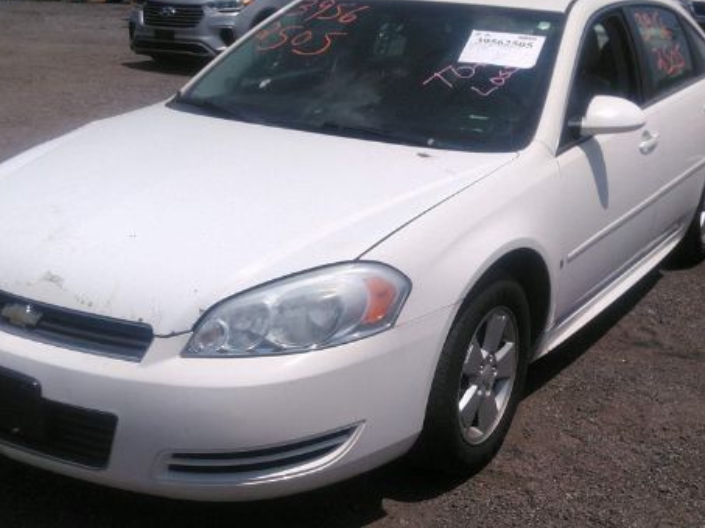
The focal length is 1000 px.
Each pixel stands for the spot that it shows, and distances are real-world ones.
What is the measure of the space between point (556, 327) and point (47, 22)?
1832 cm

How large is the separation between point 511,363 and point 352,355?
91 cm

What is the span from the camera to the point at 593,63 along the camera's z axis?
4151 millimetres

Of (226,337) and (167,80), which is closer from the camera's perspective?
(226,337)

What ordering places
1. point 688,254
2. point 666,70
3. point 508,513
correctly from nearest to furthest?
1. point 508,513
2. point 666,70
3. point 688,254

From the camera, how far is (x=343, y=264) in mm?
2843

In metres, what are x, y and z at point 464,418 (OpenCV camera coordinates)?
(0.37, 0.51, 3.25)

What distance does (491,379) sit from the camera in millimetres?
3391

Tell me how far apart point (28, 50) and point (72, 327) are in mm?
13925

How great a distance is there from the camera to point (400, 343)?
2.87m

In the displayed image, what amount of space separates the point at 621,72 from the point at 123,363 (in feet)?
8.87

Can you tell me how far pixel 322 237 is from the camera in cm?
291

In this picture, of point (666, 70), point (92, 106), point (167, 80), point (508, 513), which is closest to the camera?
point (508, 513)

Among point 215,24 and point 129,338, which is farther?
point 215,24

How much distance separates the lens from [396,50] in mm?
4103

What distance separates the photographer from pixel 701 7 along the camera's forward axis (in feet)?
65.3

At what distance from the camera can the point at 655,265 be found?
4.87m

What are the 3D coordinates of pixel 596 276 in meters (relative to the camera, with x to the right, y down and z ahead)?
(1.02, 0.05, 4.12)

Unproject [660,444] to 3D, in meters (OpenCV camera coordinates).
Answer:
(1.17, 0.68, 3.71)

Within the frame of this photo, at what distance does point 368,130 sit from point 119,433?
1580 mm

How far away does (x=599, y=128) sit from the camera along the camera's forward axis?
3.69 metres

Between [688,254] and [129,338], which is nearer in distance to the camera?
[129,338]

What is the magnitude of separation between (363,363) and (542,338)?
1.16m
